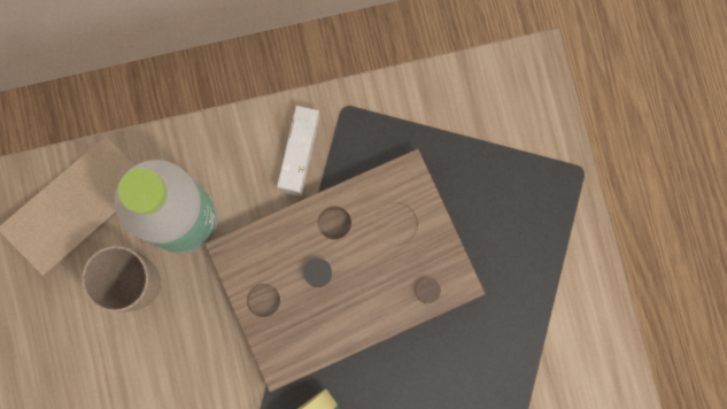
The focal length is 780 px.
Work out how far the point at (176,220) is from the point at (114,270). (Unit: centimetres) 11.3
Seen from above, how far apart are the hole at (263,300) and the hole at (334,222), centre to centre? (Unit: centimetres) 8.4
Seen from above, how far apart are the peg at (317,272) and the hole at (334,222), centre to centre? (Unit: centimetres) 4.3
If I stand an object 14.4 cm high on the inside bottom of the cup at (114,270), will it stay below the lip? Nope
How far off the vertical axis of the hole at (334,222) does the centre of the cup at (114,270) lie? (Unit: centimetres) 16.9
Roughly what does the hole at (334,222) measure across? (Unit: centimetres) 2.7
